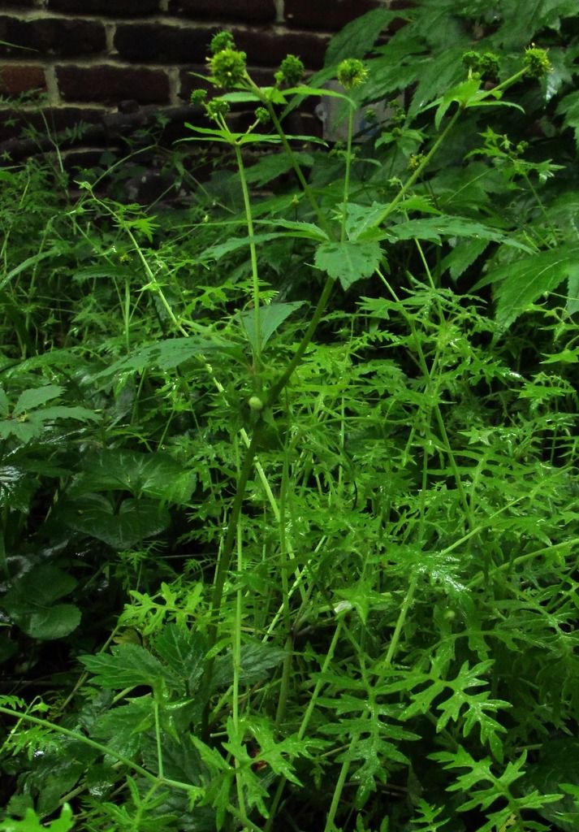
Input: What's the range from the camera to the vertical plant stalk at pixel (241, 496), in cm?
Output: Maybe 98.7 cm.
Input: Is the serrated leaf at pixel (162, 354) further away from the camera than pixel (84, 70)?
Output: No.
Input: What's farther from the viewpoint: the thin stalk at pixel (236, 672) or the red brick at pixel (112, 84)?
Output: It would be the red brick.
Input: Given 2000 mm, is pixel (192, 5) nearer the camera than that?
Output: No.
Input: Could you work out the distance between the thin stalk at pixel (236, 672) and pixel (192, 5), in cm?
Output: approx 193.7 cm
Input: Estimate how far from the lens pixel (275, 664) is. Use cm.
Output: Around 102.8 cm.
